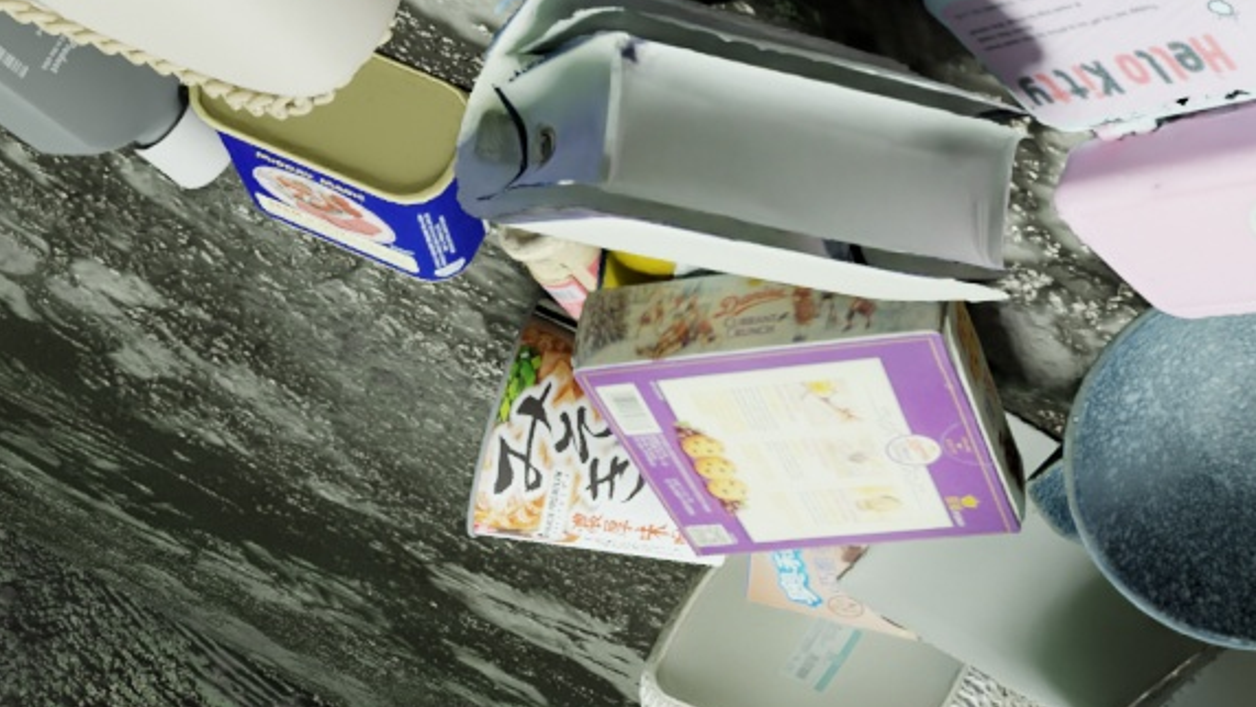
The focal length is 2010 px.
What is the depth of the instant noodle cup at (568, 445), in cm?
98.4
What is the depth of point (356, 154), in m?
0.830
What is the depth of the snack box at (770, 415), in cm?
80.1
